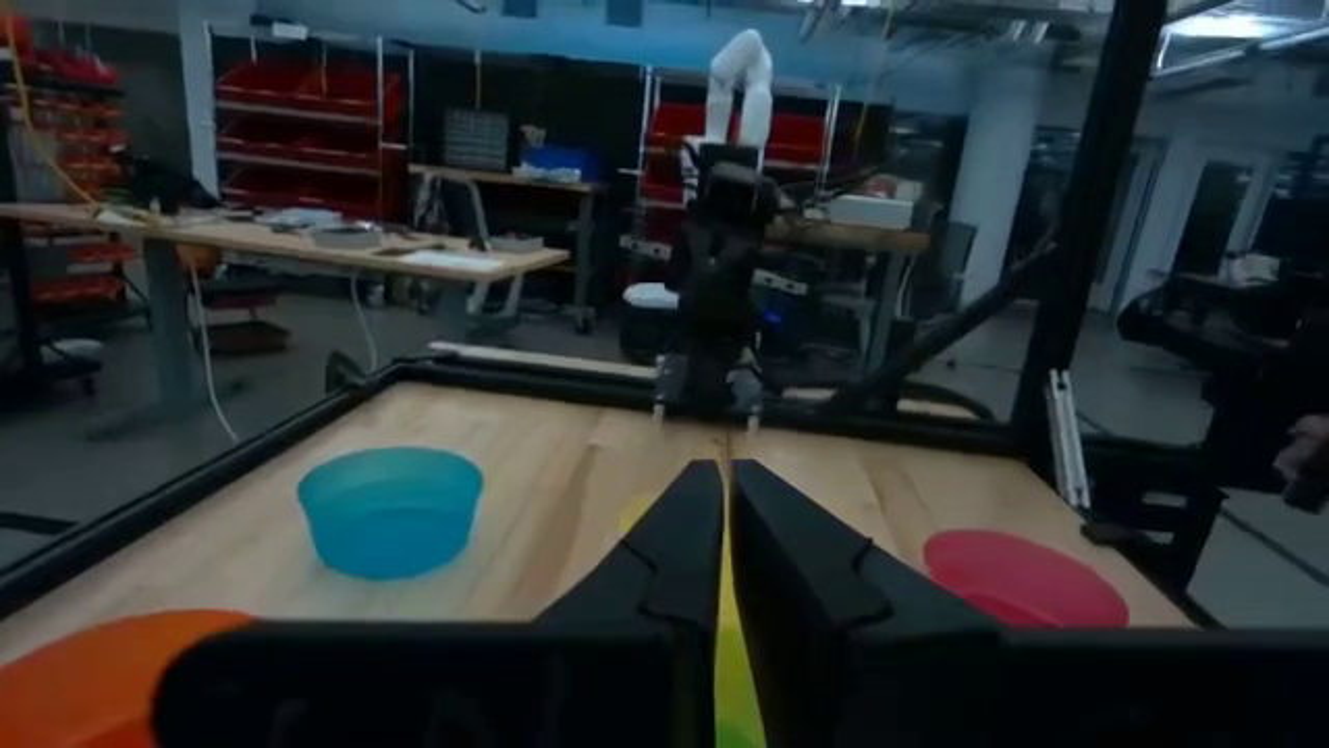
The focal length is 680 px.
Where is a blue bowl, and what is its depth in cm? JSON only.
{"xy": [389, 499], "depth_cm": 47.4}
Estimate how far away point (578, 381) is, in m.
0.806
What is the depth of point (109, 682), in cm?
29.8
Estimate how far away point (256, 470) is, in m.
0.542
